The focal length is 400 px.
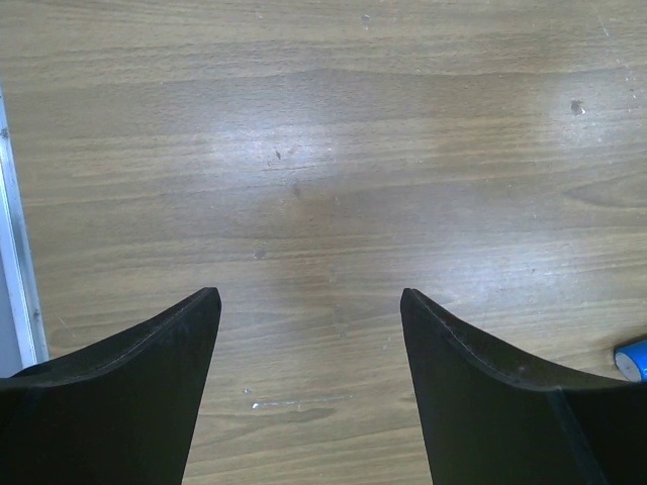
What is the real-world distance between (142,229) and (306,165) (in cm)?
11.4

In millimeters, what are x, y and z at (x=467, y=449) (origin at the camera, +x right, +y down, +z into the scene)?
(30, 42, 82)

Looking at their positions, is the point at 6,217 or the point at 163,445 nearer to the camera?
the point at 163,445

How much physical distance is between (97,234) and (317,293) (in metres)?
0.147

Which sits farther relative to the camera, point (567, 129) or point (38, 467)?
point (567, 129)

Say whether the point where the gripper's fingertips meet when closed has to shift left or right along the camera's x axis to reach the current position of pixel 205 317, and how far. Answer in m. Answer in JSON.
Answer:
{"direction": "left", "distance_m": 0.034}

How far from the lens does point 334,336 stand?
274mm

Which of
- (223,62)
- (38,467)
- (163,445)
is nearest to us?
(38,467)

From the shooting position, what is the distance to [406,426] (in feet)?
0.952

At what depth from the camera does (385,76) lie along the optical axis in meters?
0.248

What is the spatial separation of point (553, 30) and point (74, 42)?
0.297 m

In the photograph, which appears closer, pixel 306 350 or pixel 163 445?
pixel 163 445

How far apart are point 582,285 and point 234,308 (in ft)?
0.811

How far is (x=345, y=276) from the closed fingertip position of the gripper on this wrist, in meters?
0.120

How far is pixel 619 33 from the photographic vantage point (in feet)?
0.835

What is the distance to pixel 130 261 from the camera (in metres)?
0.256

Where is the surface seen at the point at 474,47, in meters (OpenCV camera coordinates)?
(0.094, -0.127, 0.250)

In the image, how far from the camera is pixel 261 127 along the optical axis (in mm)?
248

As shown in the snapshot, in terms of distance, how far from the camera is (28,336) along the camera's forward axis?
276 millimetres

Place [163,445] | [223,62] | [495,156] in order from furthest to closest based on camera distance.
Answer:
[495,156] → [223,62] → [163,445]

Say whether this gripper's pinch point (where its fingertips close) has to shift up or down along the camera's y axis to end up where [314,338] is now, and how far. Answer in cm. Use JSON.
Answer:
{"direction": "down", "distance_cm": 4.5}

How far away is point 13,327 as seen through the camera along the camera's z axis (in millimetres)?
280

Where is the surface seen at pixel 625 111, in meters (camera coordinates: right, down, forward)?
(0.201, -0.091, 0.263)

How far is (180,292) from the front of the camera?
26.2cm

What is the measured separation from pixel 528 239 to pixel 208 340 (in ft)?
0.751

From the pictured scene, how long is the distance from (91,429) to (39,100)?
0.801 feet

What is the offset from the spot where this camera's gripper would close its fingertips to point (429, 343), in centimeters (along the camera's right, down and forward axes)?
(3.6, 0.8, -3.7)
